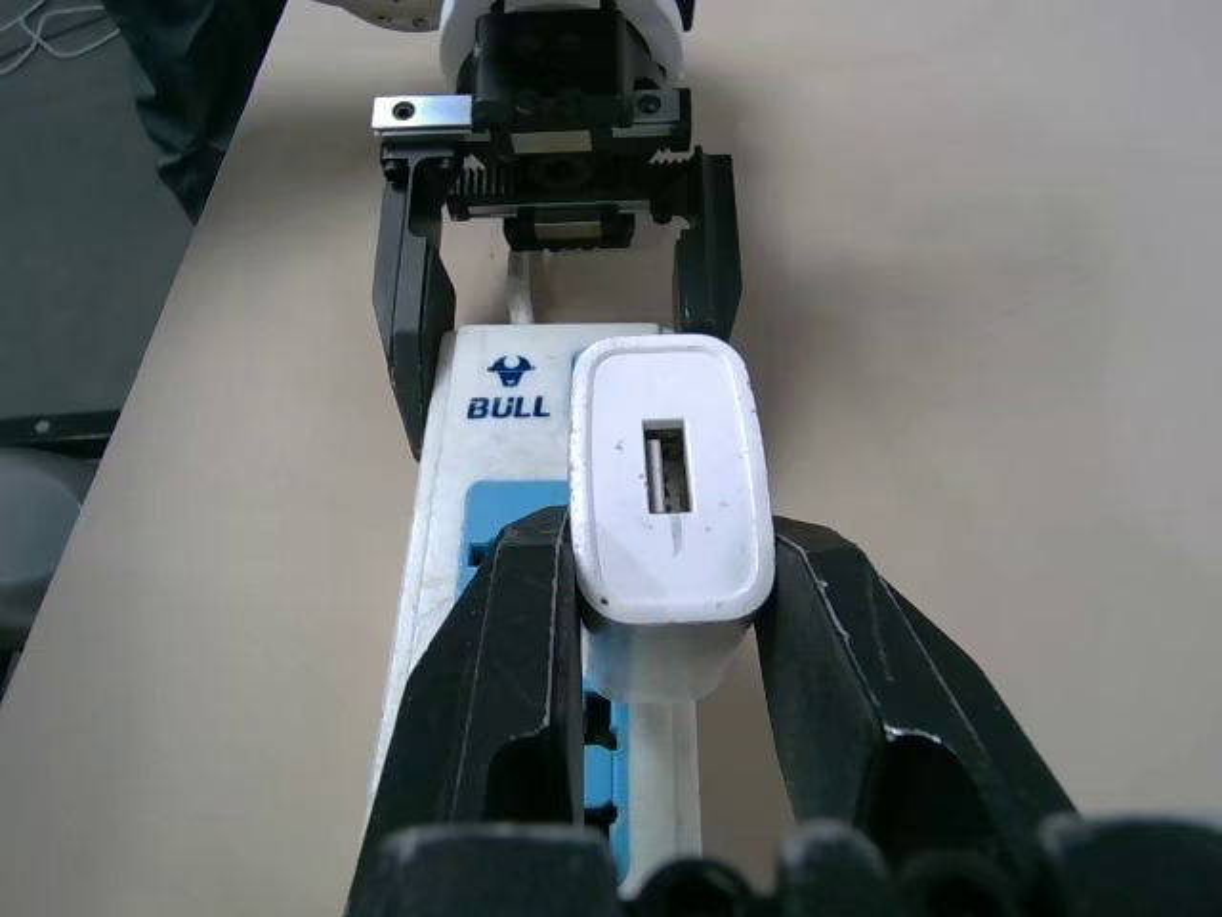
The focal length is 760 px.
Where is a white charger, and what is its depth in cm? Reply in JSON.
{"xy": [669, 476], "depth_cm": 9.3}
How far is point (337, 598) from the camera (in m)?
0.18
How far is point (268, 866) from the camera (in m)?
0.15
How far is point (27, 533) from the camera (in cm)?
32.0
